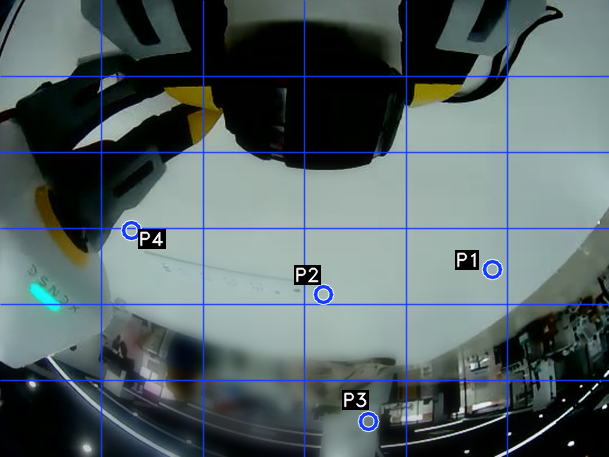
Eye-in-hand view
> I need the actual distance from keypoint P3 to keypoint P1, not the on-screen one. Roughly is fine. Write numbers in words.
Five hundred thirty-eight centimetres.
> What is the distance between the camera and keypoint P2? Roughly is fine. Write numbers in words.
Thirty-four centimetres.
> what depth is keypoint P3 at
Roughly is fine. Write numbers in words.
Three hundred sixty-eight centimetres.
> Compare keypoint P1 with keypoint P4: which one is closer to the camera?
Keypoint P1.
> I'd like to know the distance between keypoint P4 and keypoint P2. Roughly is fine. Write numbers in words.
Thirty-one centimetres.
